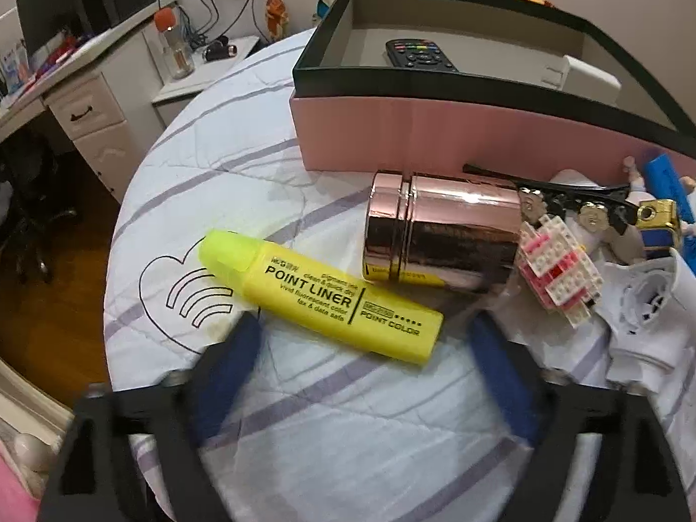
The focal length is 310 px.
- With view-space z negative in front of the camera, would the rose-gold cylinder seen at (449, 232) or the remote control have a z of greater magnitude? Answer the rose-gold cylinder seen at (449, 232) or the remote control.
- The remote control
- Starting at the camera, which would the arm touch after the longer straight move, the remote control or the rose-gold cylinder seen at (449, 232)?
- The remote control
